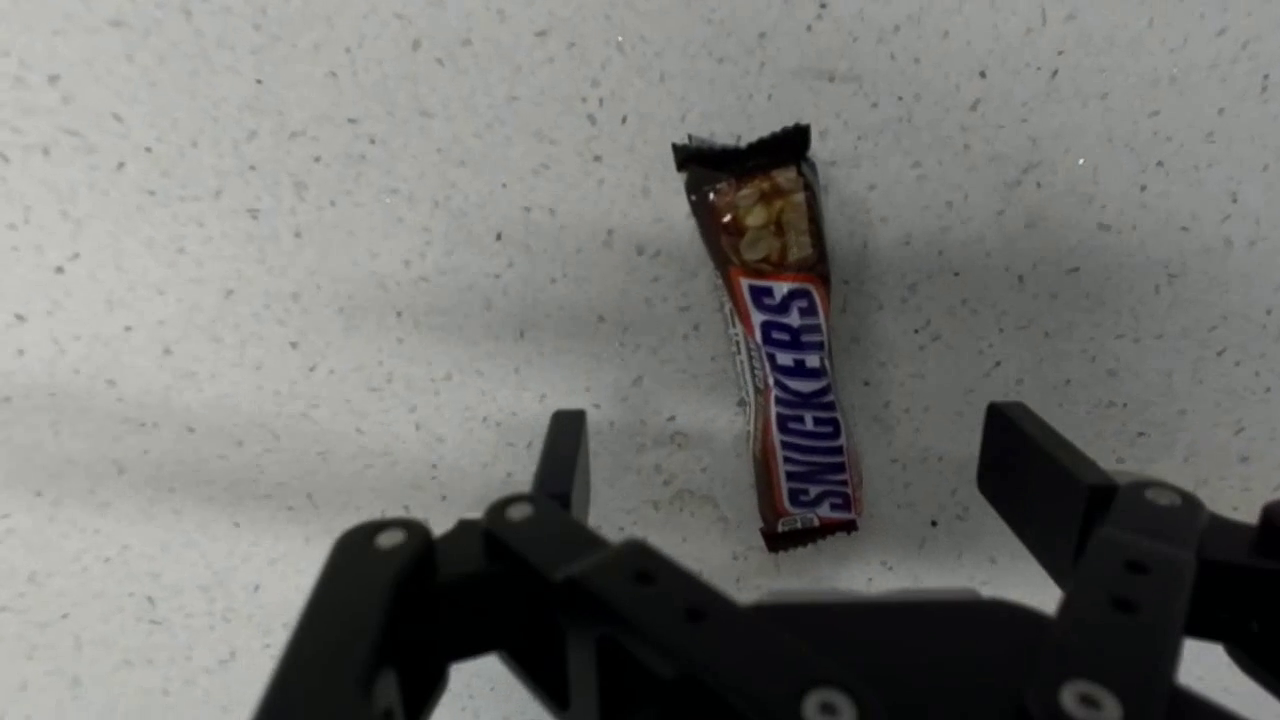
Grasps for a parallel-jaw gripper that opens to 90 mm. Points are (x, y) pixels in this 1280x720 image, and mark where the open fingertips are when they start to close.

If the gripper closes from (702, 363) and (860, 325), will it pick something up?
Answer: Yes

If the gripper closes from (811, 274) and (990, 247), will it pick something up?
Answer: No

